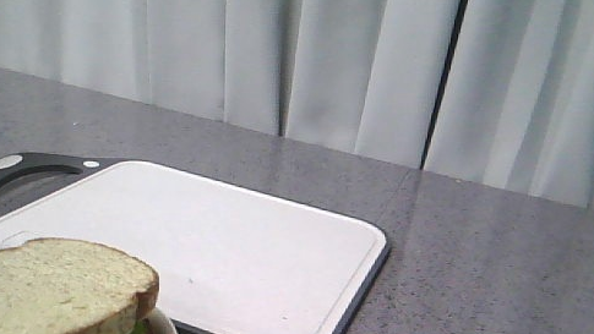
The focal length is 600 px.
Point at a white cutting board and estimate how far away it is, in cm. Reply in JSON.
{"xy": [224, 251], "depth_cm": 51.8}
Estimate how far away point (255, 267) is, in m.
0.502
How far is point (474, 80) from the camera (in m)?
0.716
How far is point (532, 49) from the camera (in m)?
0.684
